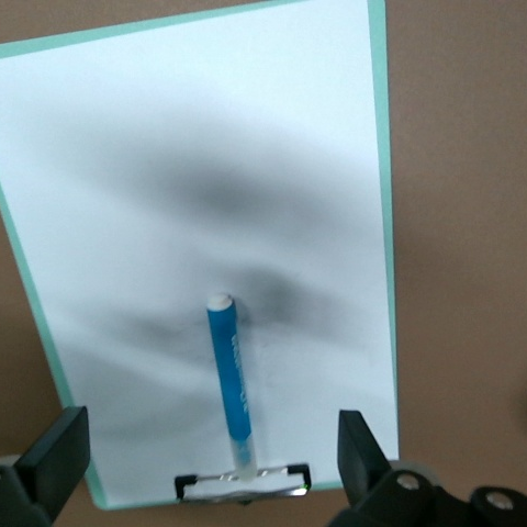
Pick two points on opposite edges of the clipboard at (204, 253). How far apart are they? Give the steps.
True size: about 22.1 cm
Opposite edges: (20, 272), (391, 235)
Size in pixels = sqrt((391 - 20)^2 + (272 - 235)^2) = 373 px
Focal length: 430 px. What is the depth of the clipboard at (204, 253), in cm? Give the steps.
Depth = focal length * true size / size in pixels = 430 * 22.1 / 373 = 25.5 cm
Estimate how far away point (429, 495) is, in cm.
10.0
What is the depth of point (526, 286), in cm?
25.6
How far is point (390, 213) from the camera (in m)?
0.242
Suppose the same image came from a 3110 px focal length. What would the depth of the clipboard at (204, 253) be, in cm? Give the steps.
Depth = focal length * true size / size in pixels = 3110 * 22.1 / 373 = 184.3 cm
